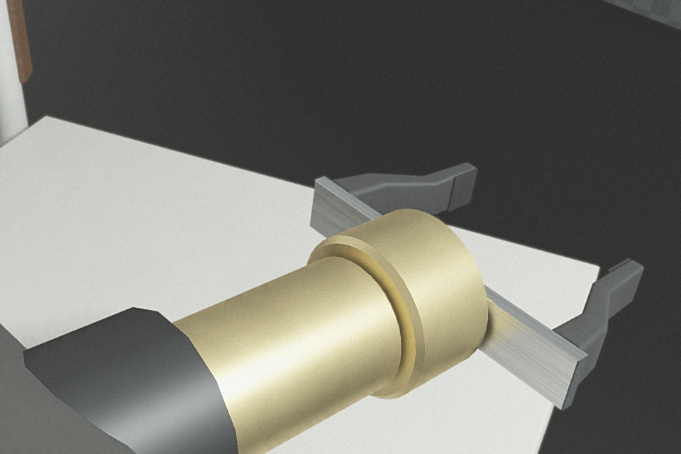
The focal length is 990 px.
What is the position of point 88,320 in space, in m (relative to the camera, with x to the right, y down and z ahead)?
(-0.175, 0.065, 0.684)

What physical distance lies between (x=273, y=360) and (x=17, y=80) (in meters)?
0.696

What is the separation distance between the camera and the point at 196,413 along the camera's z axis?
0.270m

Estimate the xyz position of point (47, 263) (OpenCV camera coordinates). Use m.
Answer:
(-0.218, 0.027, 0.734)

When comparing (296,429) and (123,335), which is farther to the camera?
(296,429)

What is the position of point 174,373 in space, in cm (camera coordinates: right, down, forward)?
(-4.6, 4.0, 27.2)

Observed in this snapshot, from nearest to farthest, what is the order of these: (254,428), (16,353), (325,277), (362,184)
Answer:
1. (16,353)
2. (254,428)
3. (325,277)
4. (362,184)

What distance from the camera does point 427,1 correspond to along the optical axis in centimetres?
290.3

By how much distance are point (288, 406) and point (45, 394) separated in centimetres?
7.9

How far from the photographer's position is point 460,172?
0.431 metres

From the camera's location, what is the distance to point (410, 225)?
350mm

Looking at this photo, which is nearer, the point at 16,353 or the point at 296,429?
the point at 16,353

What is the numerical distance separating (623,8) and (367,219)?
2741mm

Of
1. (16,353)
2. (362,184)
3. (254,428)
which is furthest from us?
(362,184)

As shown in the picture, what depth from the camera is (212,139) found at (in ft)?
7.259

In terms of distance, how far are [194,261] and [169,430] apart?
0.484m

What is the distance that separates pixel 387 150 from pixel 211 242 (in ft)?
4.818

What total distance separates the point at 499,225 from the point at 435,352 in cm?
167.6

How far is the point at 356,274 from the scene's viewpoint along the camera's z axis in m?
0.331

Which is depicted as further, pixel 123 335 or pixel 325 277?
pixel 325 277

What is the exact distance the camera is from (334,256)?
34.3 cm

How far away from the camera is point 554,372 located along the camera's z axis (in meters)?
0.338

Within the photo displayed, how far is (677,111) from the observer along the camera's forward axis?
2.413m
